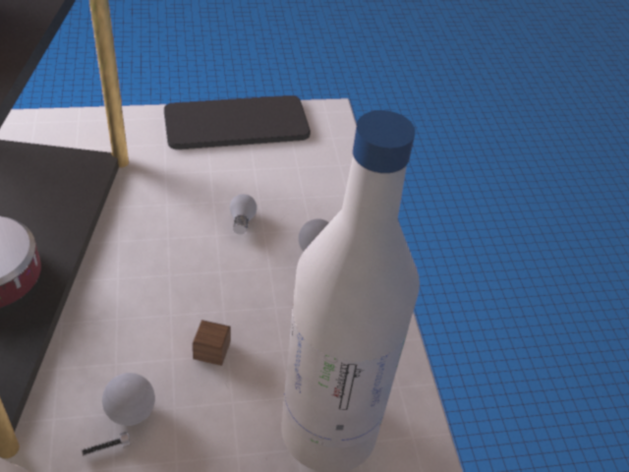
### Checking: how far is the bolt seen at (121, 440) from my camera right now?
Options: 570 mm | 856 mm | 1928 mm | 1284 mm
570 mm

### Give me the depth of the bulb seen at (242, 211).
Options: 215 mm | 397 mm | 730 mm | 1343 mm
730 mm

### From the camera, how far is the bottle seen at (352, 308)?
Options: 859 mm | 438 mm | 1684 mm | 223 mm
438 mm

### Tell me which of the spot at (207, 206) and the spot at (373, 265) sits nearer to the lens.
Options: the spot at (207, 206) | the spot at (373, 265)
the spot at (373, 265)

